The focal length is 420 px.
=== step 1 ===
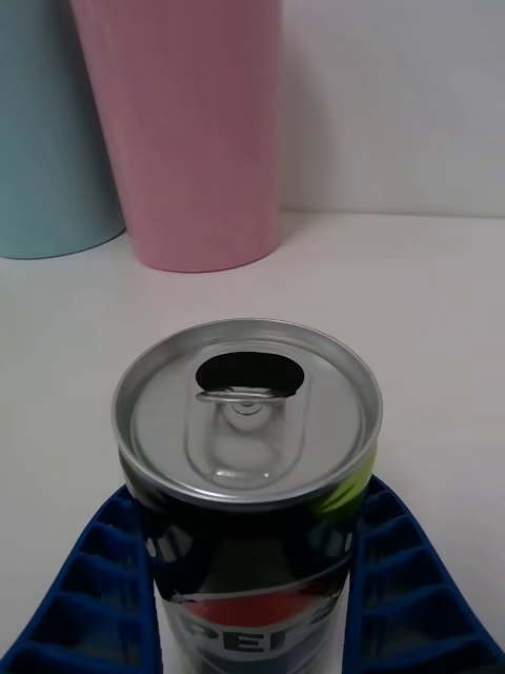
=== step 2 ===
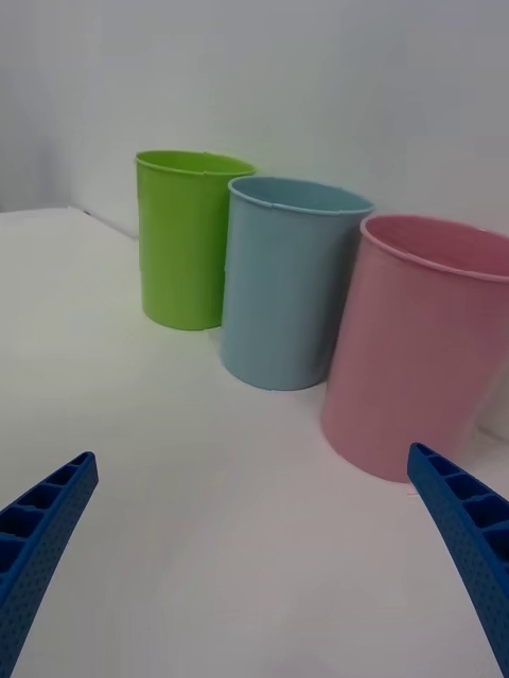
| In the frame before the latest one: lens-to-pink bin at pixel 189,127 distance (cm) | 29.9 |
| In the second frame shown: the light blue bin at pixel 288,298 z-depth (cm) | 44.7 |
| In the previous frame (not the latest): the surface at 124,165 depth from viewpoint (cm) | 33.0 |
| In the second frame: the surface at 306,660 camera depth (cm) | 27.0 |
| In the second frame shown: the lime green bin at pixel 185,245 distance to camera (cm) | 54.1 |
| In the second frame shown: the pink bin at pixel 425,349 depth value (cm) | 33.4 |
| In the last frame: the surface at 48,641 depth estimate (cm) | 26.2 |
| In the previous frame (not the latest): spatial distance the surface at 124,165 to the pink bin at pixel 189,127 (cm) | 6.6 |
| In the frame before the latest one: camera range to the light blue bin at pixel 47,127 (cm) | 35.6 |
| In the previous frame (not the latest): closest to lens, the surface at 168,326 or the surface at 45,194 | surface at 168,326 |
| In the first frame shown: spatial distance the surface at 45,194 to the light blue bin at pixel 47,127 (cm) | 5.7 |
